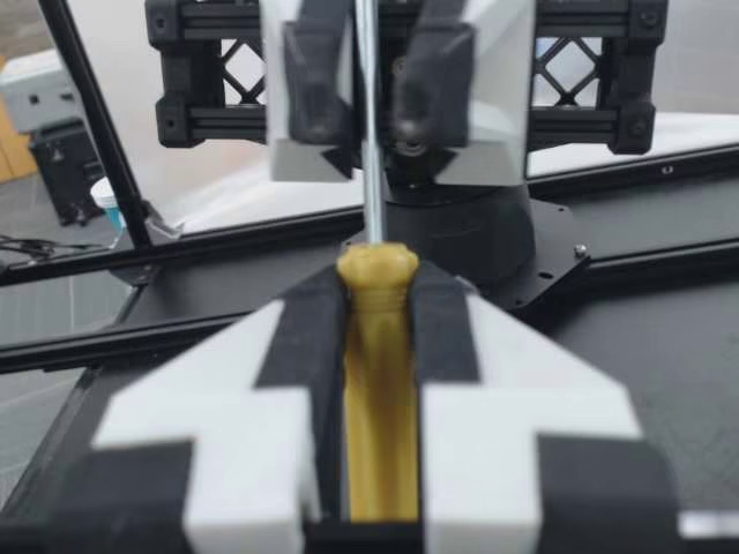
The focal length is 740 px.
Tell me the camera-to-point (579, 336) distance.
0.538 m

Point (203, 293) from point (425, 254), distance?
0.244 m

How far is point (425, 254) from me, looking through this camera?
0.558 m

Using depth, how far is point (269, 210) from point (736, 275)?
0.453 m

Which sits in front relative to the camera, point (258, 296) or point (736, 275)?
Point (736, 275)

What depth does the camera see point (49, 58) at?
2.881 m

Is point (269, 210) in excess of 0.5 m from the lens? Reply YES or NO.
YES

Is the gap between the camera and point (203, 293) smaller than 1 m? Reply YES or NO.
YES

